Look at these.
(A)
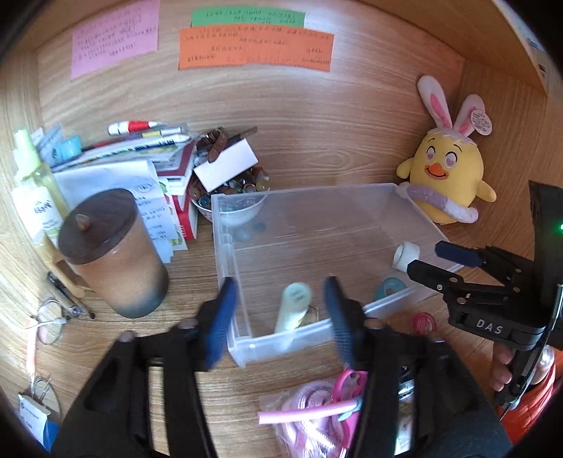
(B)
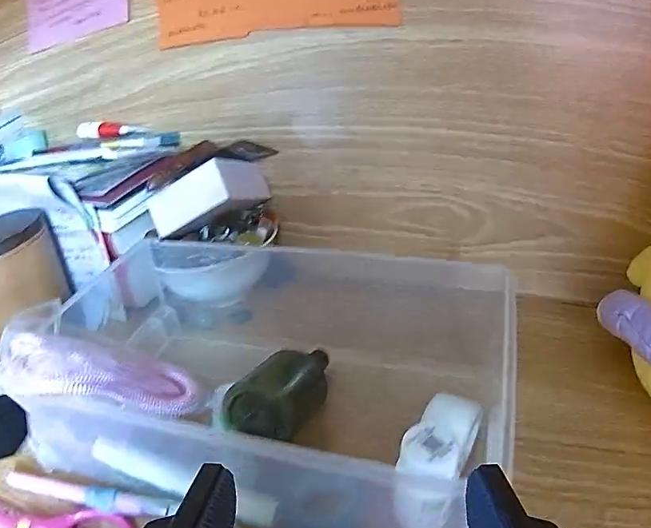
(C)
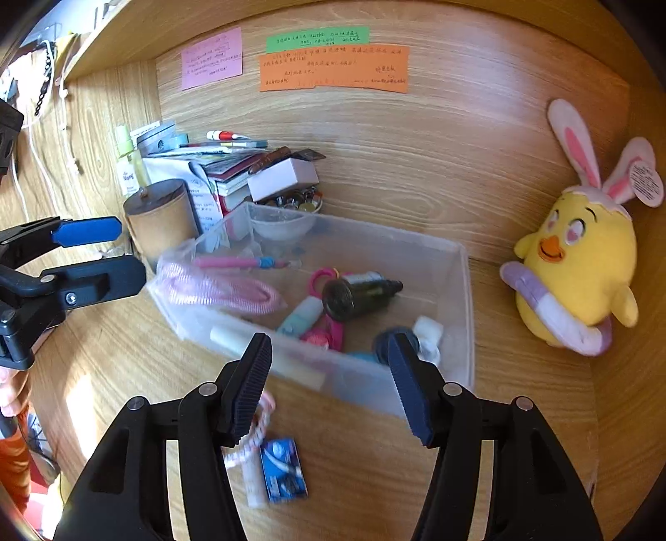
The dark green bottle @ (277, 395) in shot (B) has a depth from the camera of 234 millimetres.
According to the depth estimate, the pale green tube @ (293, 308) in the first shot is 112 millimetres from the camera.
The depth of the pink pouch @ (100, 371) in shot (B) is 207 millimetres.
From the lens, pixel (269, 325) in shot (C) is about 250 millimetres away.
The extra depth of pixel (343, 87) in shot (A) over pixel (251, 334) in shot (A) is 81 millimetres.
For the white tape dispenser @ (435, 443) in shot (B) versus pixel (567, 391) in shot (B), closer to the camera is the white tape dispenser @ (435, 443) in shot (B).
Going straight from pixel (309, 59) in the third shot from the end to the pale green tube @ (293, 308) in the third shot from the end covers 303 millimetres.
